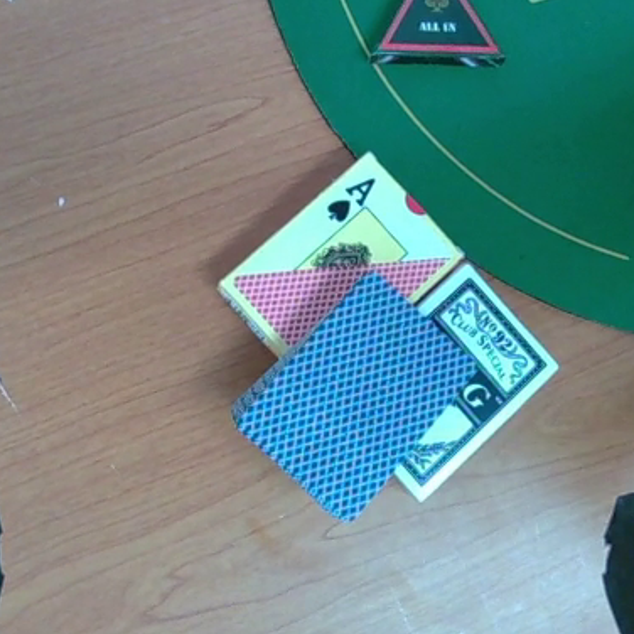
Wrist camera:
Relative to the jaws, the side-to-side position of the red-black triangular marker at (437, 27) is 6.5 centimetres to the right.
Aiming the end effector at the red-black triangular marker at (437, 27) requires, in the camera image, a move up.
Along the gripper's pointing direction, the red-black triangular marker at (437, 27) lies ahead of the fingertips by 27.6 centimetres.
